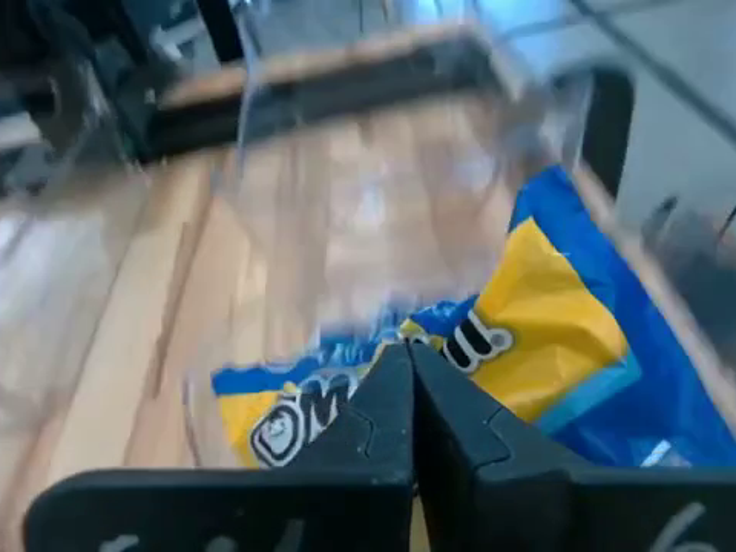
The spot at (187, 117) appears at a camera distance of 0.480 meters.
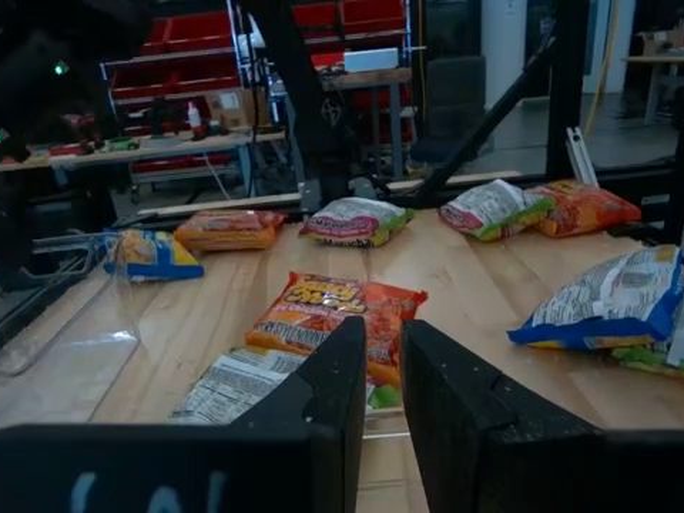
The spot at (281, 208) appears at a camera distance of 0.822 meters.
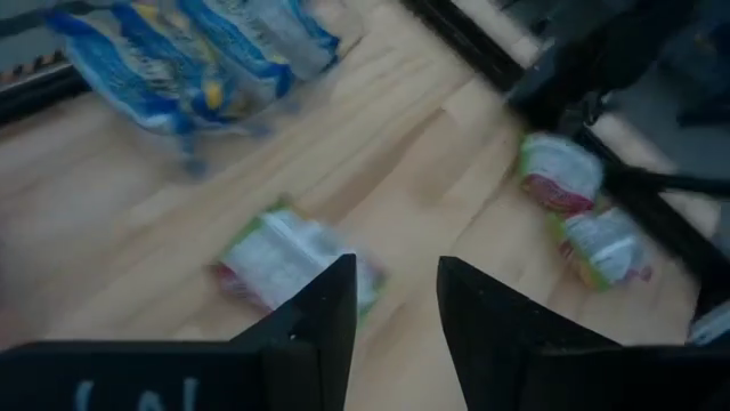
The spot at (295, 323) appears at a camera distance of 0.064 meters.
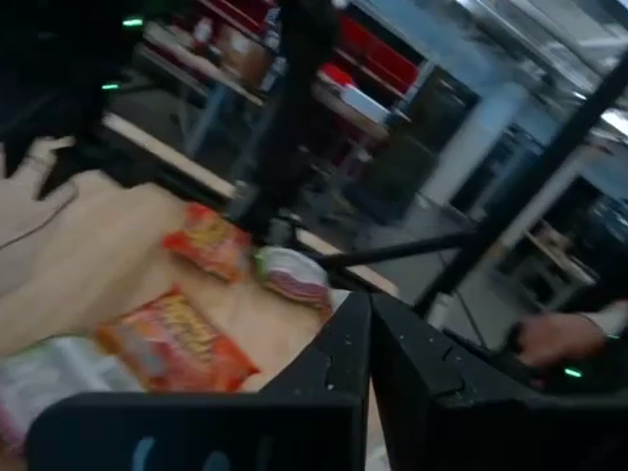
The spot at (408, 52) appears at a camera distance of 4.396 meters.
